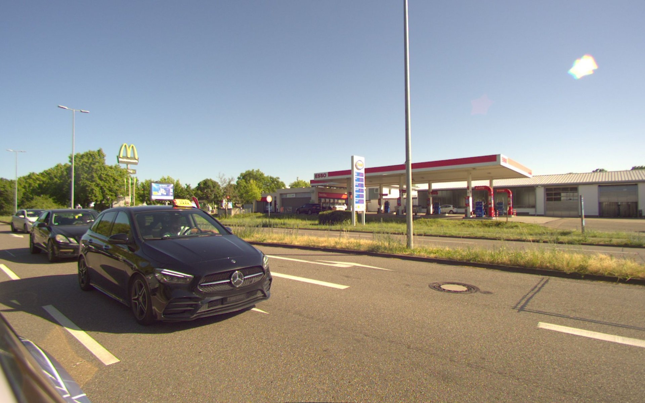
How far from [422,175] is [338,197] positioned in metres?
22.4

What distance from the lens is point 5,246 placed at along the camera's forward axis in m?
14.1

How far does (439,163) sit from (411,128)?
2657 centimetres

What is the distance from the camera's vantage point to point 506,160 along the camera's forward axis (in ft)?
106

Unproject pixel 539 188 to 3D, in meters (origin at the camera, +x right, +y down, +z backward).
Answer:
(32.08, -1.68, -48.46)

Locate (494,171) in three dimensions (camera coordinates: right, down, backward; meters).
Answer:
(19.62, -3.08, -37.10)

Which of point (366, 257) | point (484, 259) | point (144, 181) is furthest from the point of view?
point (144, 181)

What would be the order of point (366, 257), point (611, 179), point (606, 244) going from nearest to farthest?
point (366, 257)
point (606, 244)
point (611, 179)

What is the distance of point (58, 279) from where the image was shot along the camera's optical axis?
7063mm

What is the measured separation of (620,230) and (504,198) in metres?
18.2

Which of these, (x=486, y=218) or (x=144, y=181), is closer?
(x=486, y=218)

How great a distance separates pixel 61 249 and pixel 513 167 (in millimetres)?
37261

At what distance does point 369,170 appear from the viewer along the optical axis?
40.0 m

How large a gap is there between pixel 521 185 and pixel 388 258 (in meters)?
49.5

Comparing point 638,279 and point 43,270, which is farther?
point 43,270

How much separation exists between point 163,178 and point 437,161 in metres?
57.8

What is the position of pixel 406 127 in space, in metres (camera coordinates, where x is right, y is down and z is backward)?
(2.61, -2.07, -9.85)

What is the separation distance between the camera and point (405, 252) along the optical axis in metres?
9.43

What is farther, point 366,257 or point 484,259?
point 366,257

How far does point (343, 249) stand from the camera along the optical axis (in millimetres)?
10667

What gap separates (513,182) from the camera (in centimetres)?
5290

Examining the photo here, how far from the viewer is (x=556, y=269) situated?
702 centimetres

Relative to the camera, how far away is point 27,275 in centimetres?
763
